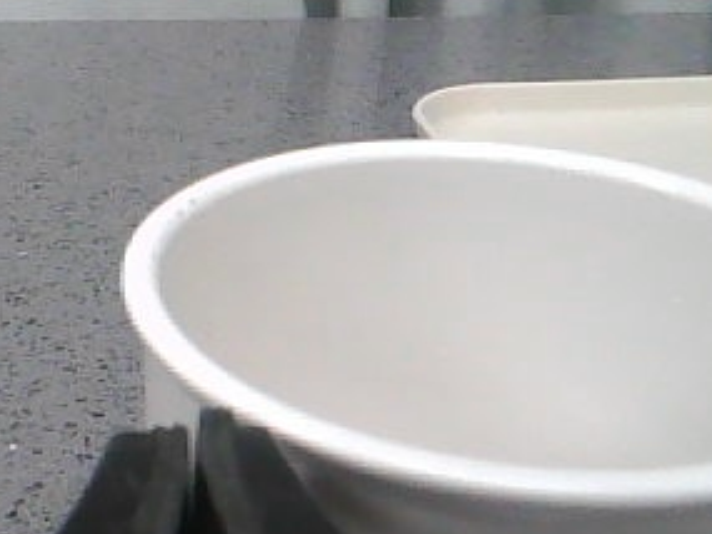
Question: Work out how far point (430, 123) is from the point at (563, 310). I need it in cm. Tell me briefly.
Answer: Roughly 26.8 cm in a straight line.

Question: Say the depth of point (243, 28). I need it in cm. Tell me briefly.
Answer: It's about 57.9 cm away.

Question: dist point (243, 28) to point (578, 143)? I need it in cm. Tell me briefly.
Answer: About 19.2 cm apart.

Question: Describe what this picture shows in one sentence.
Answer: A white bowl sits close to the camera on a speckled grey surface, with dark gripper fingers at its rim and a cream tray behind it.

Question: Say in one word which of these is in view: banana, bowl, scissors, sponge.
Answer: bowl

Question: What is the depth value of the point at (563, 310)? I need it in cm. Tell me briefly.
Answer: 20.2 cm.

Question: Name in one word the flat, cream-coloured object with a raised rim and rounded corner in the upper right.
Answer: tray

